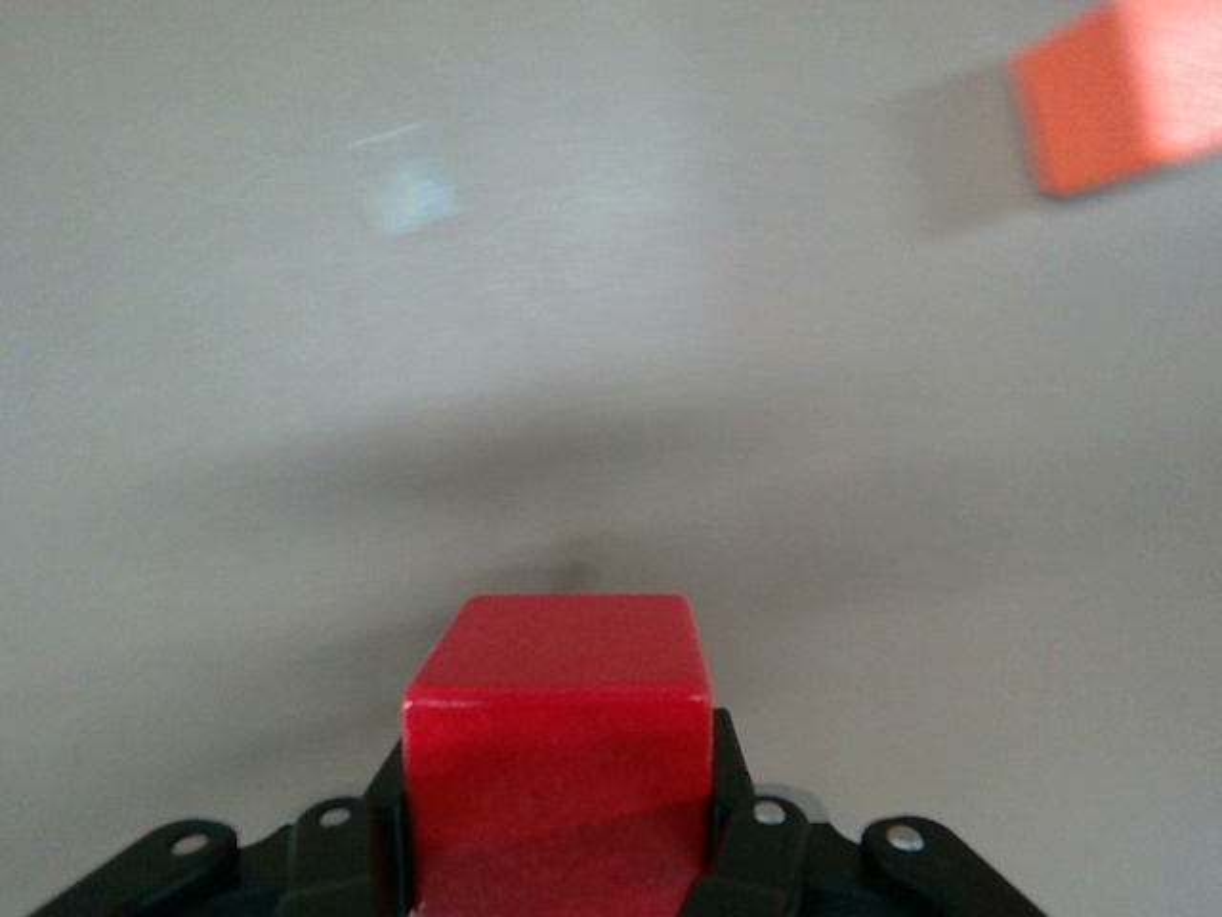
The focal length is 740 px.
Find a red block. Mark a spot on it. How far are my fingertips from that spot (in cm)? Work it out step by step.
Where the fingertips would meet: pixel (570, 746), depth ≈ 16.4 cm
Red block: pixel (558, 711), depth ≈ 11.2 cm
Ahead = object depth − fingertip depth = 11.2 − 16.4 = -5.2 cm
Right of the fingertips ≈ 0.1 cm
Down from the fingertips ≈ -2.5 cm
Distance = √(ahead² + right² + down²) = √((-5.2)² + 0.1² + (-2.5)²) = 5.8 cm
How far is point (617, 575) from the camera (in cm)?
25.7
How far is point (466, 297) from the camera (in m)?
0.236
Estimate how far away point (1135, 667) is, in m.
0.291
